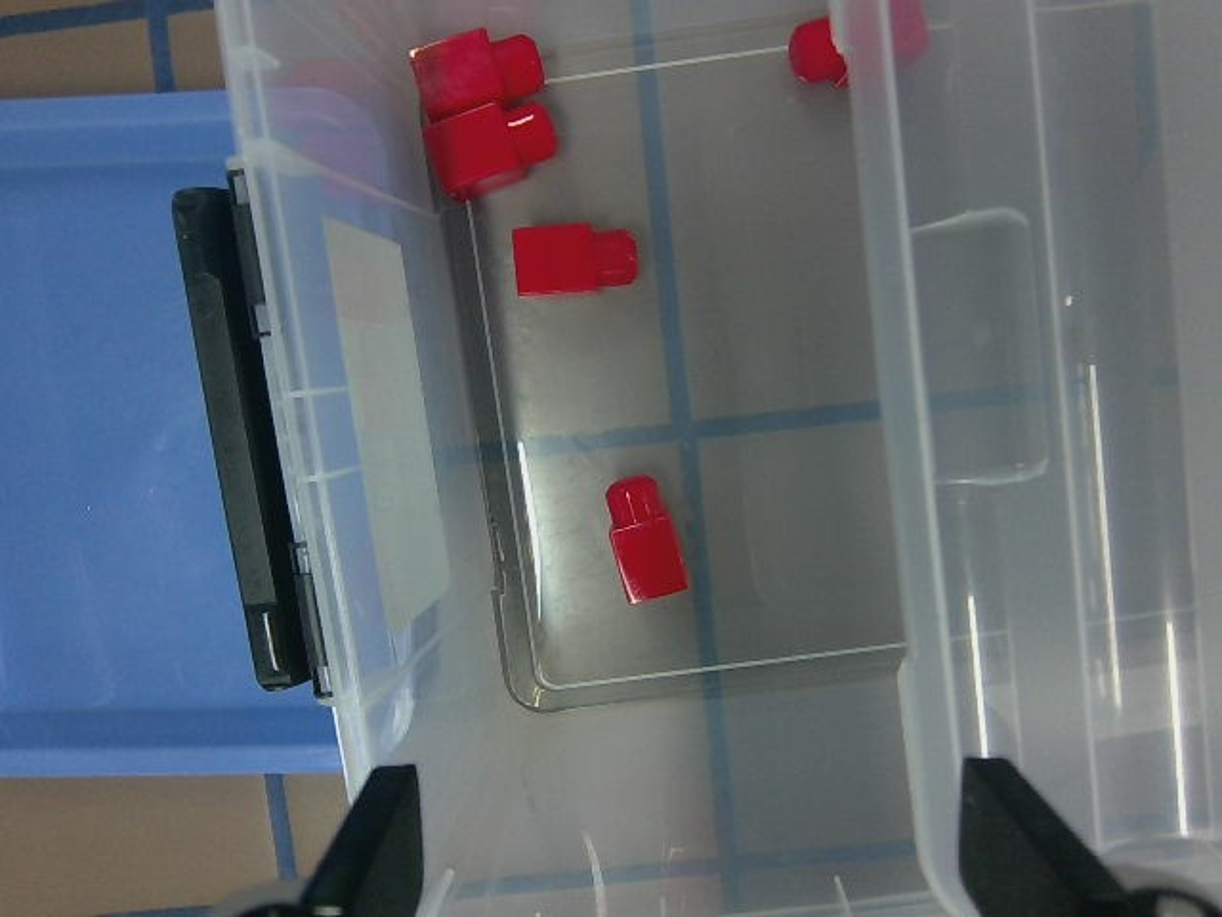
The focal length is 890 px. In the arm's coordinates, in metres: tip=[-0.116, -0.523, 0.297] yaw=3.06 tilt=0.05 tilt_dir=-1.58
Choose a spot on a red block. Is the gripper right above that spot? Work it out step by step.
Red block: pixel (646, 549)
Where the gripper would land: (649, 549)
Offset right in the image ≈ -0.001 m
Offset up in the image ≈ 0.000 m
Image right, in the arm's axes = (cos(yaw), sin(yaw)) = (cos(3.06), sin(3.06)) = (-0.997, 0.082)
Image up, in the arm's axes = (-sin(yaw), cos(yaw)) = (-0.082, -0.997)
Move = offset right × image right + offset up × image up = -0.001 × (-0.997, 0.082) + 0.000 × (-0.082, -0.997) = (0.001, 0.000) m
Target = tip + move = (-0.116, -0.523) + (0.001, 0.000) = (-0.115, -0.523) m
Length of the move = √(0.001² + 0.000²) = 0.001 m
Lined up (within 0.02 m)? 0.001 < 0.02, so yes
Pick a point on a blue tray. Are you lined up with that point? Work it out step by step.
Blue tray: pixel (125, 654)
Where the gripper would land: (649, 549)
Offset right in the image ≈ -0.277 m
Offset up in the image ≈ -0.059 m
Image right, in the arm's axes = (cos(yaw), sin(yaw)) = (cos(3.06), sin(3.06)) = (-0.997, 0.082)
Image up, in the arm's axes = (-sin(yaw), cos(yaw)) = (-0.082, -0.997)
Move = offset right × image right + offset up × image up = -0.277 × (-0.997, 0.082) + (-0.059) × (-0.082, -0.997) = (0.281, 0.036) m
Target = tip + move = (-0.116, -0.523) + (0.281, 0.036) = (0.165, -0.487) m
Length of the move = √(0.281² + 0.036²) = 0.283 m
Lined up (within 0.02 m)? 0.283 ≥ 0.02, so no
